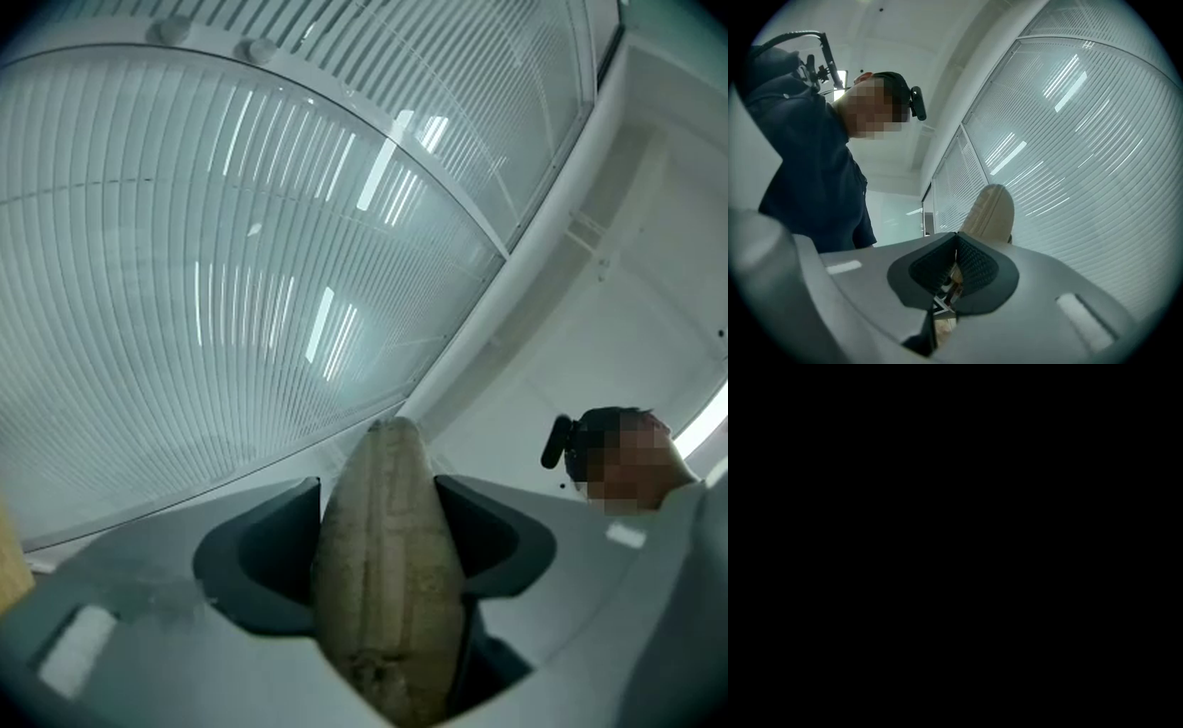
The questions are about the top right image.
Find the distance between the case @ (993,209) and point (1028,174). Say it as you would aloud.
Eighteen inches
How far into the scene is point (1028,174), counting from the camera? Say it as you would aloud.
Nineteen inches
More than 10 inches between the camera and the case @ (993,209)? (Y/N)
N
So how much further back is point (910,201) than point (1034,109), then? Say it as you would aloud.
Eighty-two inches
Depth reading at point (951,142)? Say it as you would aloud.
Fifty-five inches
